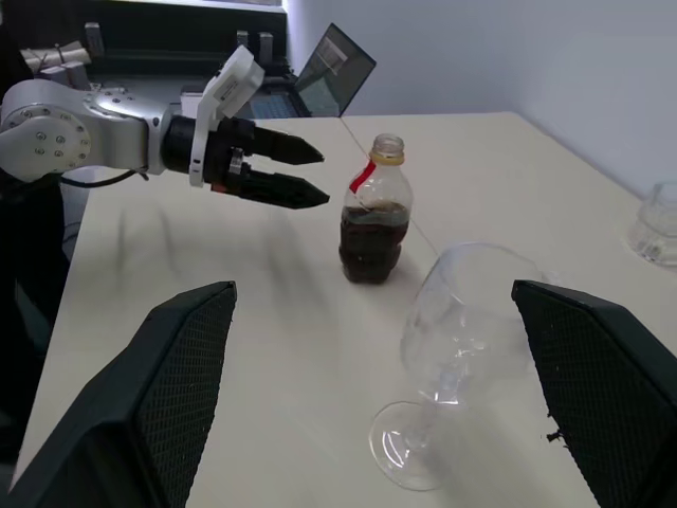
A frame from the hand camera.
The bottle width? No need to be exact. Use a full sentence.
The bottle is approximately 6 cm in width.

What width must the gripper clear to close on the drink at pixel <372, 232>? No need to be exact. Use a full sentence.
The physical width of the drink at pixel <372, 232> comes out to 6 cm.

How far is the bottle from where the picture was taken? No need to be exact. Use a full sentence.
From the lens, the bottle is about 37 cm away.

